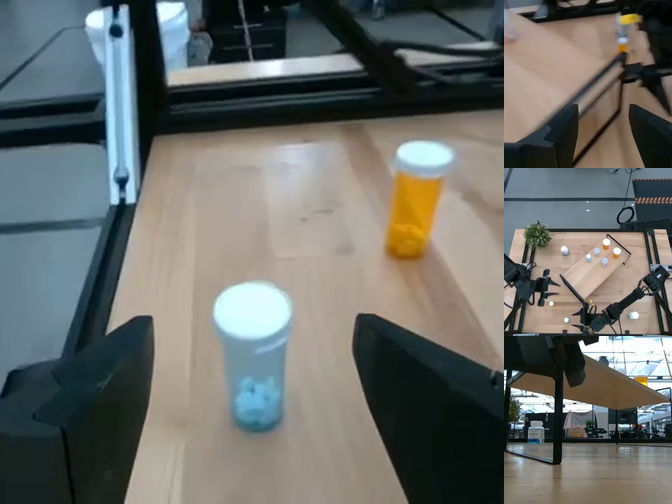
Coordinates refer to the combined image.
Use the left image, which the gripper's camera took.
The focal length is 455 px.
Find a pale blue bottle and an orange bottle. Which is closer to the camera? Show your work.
Pale blue bottle: at (251, 354), depth ≈ 15.2 cm
Orange bottle: at (418, 196), depth ≈ 22.8 cm
Depths: 15.2 < 22.8
Answer: pale blue bottle
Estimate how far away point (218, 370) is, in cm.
20.8
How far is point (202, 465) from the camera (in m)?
0.175
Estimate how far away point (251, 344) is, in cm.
14.9
